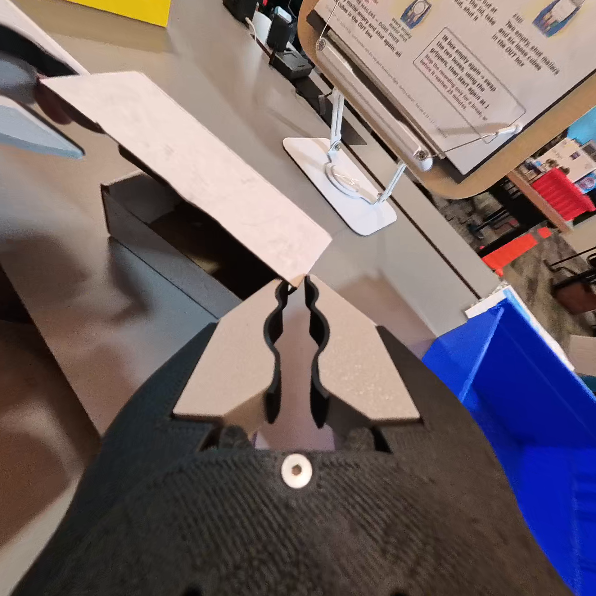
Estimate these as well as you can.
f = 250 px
What distance is point (97, 186) from the camera at?
Answer: 236 mm
Estimate the camera's range to point (525, 223).
Answer: 1491 mm
Depth of point (85, 192) from the viewer?
Answer: 228 mm
Quick one: depth of point (59, 452)?
Answer: 200 mm
Report the point-to-point distance between point (525, 223) and point (505, 236).
Answer: 202 mm
how far away is point (505, 236) from the camera in this shot
Answer: 1686 mm
What's the distance to point (322, 425) from the camera position?
Answer: 224 mm
